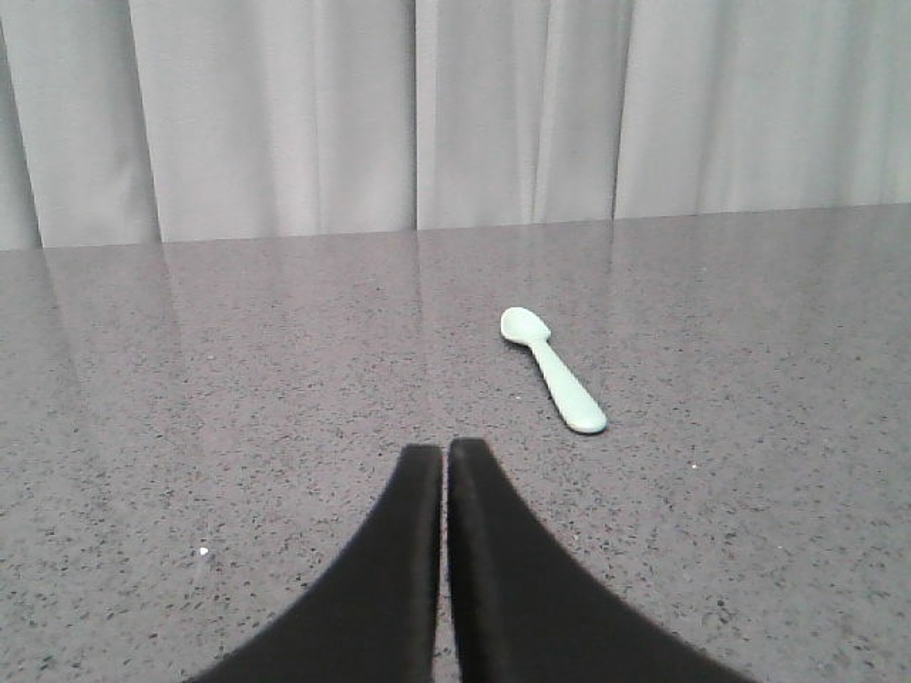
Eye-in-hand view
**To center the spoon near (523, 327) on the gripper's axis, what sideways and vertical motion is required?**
Go 63 mm right and 111 mm down.

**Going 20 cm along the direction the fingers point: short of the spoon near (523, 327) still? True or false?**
True.

